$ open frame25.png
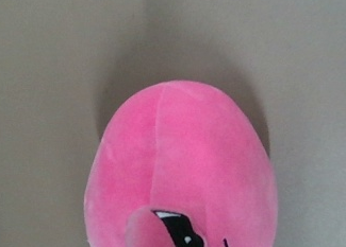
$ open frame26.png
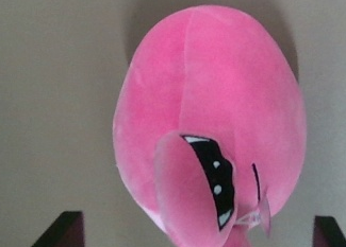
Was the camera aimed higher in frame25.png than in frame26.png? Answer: yes
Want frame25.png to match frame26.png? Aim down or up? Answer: down
